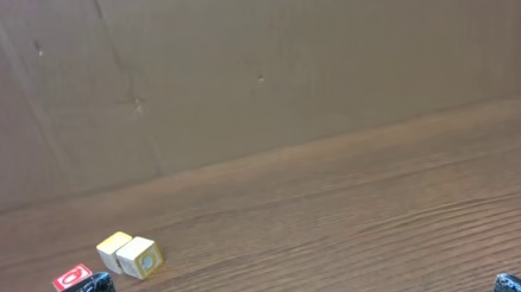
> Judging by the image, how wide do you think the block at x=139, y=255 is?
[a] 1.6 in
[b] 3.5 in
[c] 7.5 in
[a] 1.6 in
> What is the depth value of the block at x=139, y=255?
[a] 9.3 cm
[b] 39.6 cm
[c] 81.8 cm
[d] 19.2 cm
[b] 39.6 cm
